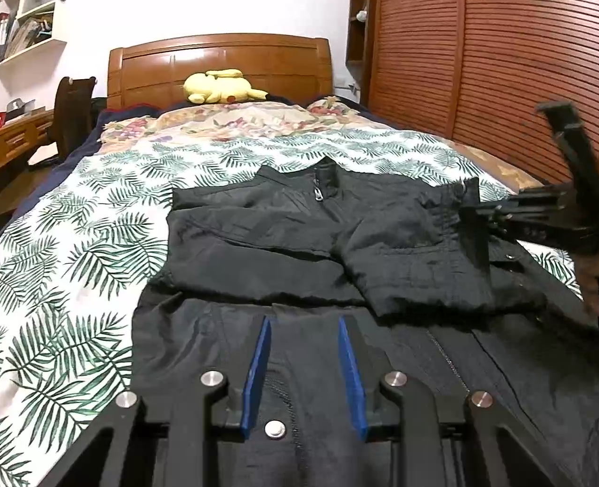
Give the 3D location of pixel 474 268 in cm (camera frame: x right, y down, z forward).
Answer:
(17.7, 2.5, 25.5)

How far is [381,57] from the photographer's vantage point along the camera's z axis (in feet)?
4.502

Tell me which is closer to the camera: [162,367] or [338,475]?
[338,475]

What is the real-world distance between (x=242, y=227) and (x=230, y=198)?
3.89 inches

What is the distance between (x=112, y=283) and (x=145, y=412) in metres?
0.295

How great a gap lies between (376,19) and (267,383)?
6.063 feet

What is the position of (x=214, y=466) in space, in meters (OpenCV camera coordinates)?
(-0.020, 0.051, 0.050)

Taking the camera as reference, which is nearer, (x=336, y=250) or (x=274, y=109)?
(x=336, y=250)

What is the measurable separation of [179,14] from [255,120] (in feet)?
3.367

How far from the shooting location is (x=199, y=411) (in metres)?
0.063

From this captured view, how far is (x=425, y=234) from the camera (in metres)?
0.292

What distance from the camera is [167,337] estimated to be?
8.79 inches

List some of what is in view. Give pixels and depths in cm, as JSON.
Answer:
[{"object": "bed", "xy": [72, 242], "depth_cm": 36.2}, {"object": "yellow plush toy", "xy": [218, 86], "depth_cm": 137.3}, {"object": "black jacket", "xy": [308, 237], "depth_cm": 36.4}, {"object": "cuff", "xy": [454, 200], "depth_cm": 29.2}, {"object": "zipper", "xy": [445, 360], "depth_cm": 20.8}, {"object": "wooden wardrobe", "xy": [496, 53], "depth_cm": 70.3}]

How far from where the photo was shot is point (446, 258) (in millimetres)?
271

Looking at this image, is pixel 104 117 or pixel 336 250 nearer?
pixel 336 250

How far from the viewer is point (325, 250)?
34.4 centimetres

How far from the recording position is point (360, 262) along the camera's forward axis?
0.946ft

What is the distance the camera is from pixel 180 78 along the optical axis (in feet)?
4.666
